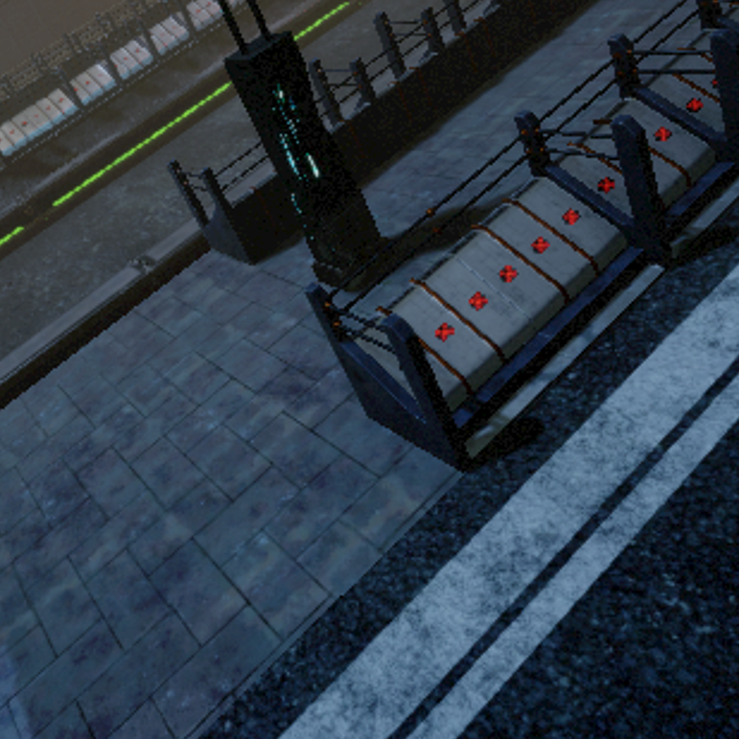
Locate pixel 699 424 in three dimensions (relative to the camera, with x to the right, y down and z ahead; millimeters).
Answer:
(1927, 279, 5256)

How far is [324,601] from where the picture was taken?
5.14 m

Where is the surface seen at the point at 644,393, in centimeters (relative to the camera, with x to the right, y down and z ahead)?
(172, 10, 555)

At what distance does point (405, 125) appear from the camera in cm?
943

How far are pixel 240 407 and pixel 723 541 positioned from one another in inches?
146

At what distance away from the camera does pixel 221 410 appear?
6.89 metres

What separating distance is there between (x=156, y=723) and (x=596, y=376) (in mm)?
3680

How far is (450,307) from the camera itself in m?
5.91

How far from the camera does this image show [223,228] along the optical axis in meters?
8.51

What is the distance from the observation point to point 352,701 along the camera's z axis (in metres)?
4.62

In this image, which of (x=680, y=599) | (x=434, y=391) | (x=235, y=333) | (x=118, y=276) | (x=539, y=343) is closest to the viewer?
(x=680, y=599)

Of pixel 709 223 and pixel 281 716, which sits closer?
pixel 281 716

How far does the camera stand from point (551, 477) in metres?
5.30

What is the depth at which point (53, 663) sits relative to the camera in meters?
5.43

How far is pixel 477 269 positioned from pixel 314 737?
3.37 meters

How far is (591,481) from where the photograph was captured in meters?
5.19

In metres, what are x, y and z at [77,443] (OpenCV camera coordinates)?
(-2.87, 0.73, 7.26)

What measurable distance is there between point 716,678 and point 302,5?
17835 millimetres

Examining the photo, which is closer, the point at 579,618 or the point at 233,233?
the point at 579,618

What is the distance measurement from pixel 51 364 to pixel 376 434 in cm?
600

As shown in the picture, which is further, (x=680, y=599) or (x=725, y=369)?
(x=725, y=369)

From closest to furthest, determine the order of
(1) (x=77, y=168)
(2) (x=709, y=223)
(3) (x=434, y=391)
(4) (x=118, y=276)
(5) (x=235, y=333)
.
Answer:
(3) (x=434, y=391) < (2) (x=709, y=223) < (5) (x=235, y=333) < (4) (x=118, y=276) < (1) (x=77, y=168)

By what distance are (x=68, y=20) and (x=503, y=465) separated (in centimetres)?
3111
